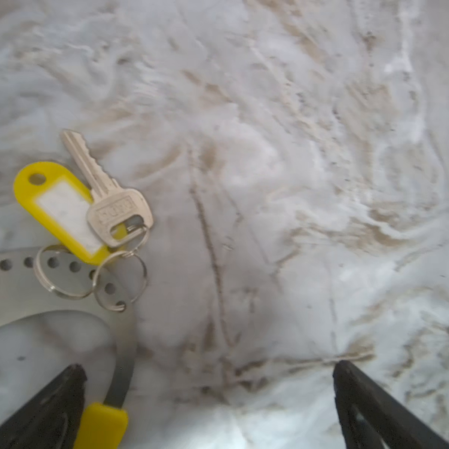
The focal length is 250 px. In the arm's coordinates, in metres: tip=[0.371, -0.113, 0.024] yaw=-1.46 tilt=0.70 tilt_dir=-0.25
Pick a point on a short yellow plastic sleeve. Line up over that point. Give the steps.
Short yellow plastic sleeve: pixel (101, 425)
Where the gripper would land: (193, 368)
Gap right in the picture ≈ -0.036 m
Gap up in the picture ≈ -0.014 m
Picture right, in the arm's axes = (cos(yaw), sin(yaw)) = (cos(-1.46), sin(-1.46)) = (0.111, -0.994)
Picture up, in the arm's axes = (-sin(yaw), cos(yaw)) = (0.994, 0.111)
Move = gap right * picture right + gap up * picture up = -0.036 * (0.111, -0.994) + (-0.014) * (0.994, 0.111) = (-0.018, 0.034) m
New position = tip + move = (0.371, -0.113) + (-0.018, 0.034) = (0.353, -0.079) m
Distance to move = sqrt((-0.018)^2 + 0.034^2) = 0.038 m
Lined up before the move (within 0.02 m)? 0.038 >= 0.02, so no
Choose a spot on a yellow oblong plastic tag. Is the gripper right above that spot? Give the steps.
Yellow oblong plastic tag: pixel (62, 210)
Where the gripper would land: (193, 368)
Gap right in the picture ≈ -0.056 m
Gap up in the picture ≈ 0.062 m
Picture right, in the arm's axes = (cos(yaw), sin(yaw)) = (cos(-1.46), sin(-1.46)) = (0.111, -0.994)
Picture up, in the arm's axes = (-sin(yaw), cos(yaw)) = (0.994, 0.111)
Move = gap right * picture right + gap up * picture up = -0.056 * (0.111, -0.994) + 0.062 * (0.994, 0.111) = (0.055, 0.063) m
New position = tip + move = (0.371, -0.113) + (0.055, 0.063) = (0.426, -0.050) m
Distance to move = sqrt(0.055^2 + 0.063^2) = 0.084 m
Lined up (within 0.02 m)? 0.084 >= 0.02, so no
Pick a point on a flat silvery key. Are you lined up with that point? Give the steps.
Flat silvery key: pixel (120, 213)
Where the gripper would land: (193, 368)
Gap right in the picture ≈ -0.033 m
Gap up in the picture ≈ 0.062 m
Picture right, in the arm's axes = (cos(yaw), sin(yaw)) = (cos(-1.46), sin(-1.46)) = (0.111, -0.994)
Picture up, in the arm's axes = (-sin(yaw), cos(yaw)) = (0.994, 0.111)
Move = gap right * picture right + gap up * picture up = -0.033 * (0.111, -0.994) + 0.062 * (0.994, 0.111) = (0.058, 0.040) m
New position = tip + move = (0.371, -0.113) + (0.058, 0.040) = (0.429, -0.073) m
Distance to move = sqrt(0.058^2 + 0.040^2) = 0.070 m
Lined up (within 0.02 m)? 0.070 >= 0.02, so no
